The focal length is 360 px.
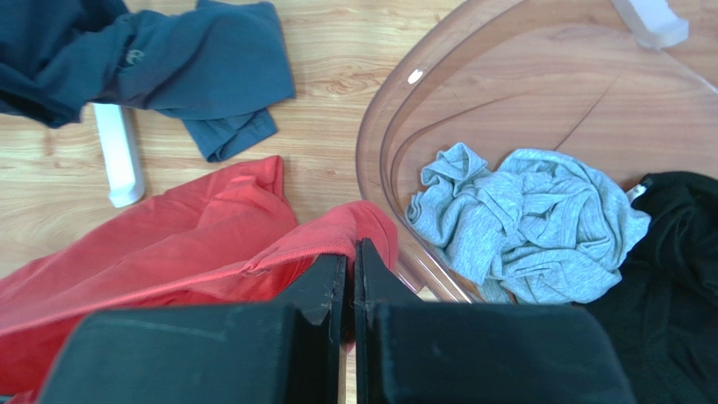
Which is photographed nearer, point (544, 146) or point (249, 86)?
point (544, 146)

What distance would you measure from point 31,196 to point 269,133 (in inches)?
12.52

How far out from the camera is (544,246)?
1.059 ft

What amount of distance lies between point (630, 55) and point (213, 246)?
44.9 cm

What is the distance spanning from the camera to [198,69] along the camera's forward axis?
38.2cm

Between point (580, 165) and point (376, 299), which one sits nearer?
point (376, 299)

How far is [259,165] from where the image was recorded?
1.295 ft

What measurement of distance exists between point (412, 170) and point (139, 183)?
0.312 meters

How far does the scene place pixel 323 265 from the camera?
0.107 m

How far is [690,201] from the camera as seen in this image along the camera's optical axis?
306 millimetres

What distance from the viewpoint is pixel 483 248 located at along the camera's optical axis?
0.298 metres

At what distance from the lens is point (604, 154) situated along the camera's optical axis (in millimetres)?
359

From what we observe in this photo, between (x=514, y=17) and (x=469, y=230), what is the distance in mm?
199

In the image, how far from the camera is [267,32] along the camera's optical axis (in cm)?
38.6

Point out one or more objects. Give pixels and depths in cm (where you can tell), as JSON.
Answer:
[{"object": "grey cloth", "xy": [523, 219], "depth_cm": 32.9}, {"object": "black cloth", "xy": [665, 252], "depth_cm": 29.4}, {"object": "clear tub", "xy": [396, 127]}]

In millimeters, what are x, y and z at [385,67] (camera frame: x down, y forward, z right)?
(-150, 406, 34)

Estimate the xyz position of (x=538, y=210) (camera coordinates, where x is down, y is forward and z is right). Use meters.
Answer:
(0.009, 0.333, 0.170)

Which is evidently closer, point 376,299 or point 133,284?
point 376,299
